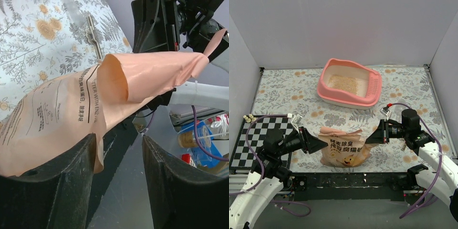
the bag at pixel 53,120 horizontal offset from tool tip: left 7 cm
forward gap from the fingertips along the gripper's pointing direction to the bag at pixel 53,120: 4 cm
